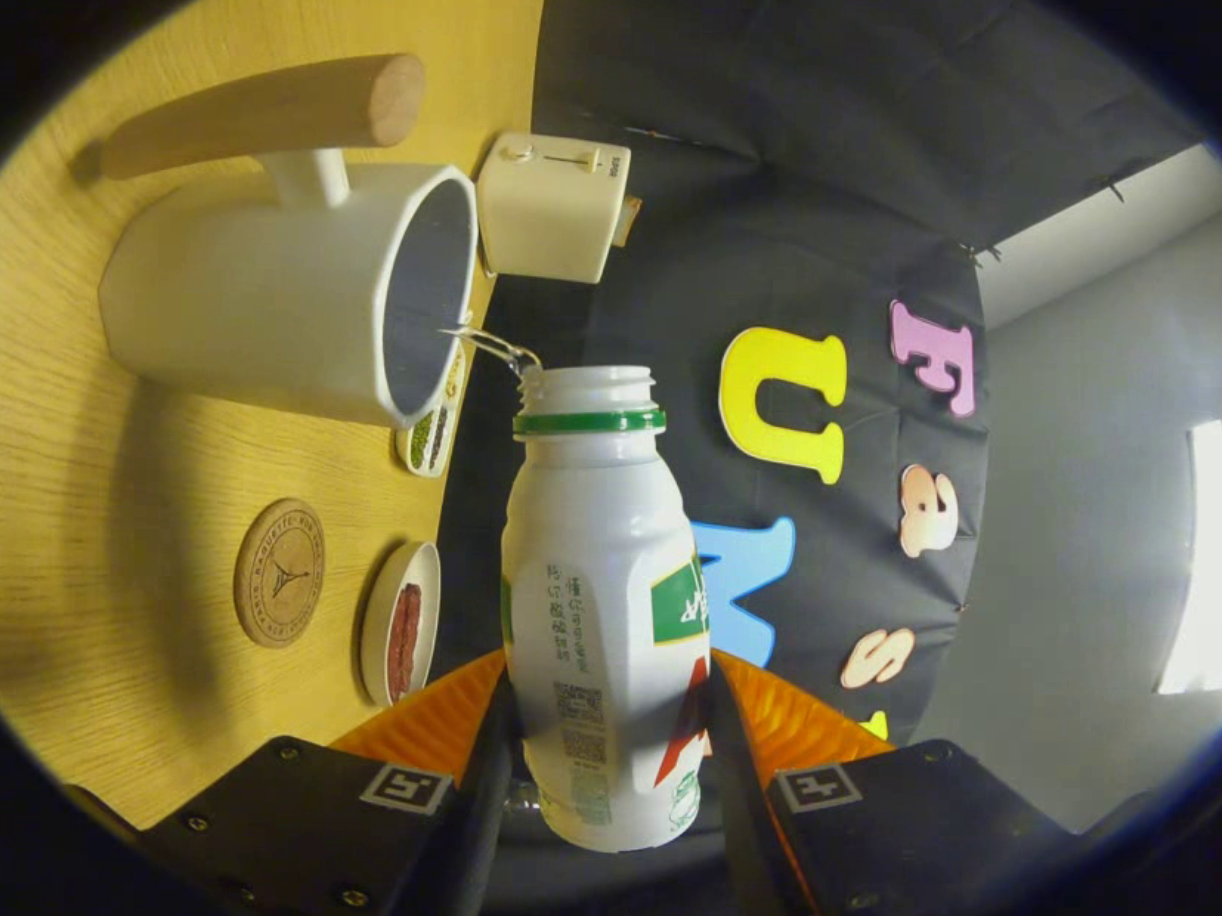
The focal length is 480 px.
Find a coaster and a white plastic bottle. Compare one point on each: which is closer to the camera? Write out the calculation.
Coaster: pixel (282, 547), depth ~ 19.3 cm
White plastic bottle: pixel (603, 584), depth ~ 9.8 cm
Depths: 9.8 < 19.3
Answer: white plastic bottle
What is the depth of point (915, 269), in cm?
88.8
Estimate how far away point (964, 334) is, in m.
0.915
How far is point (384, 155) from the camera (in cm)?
20.8
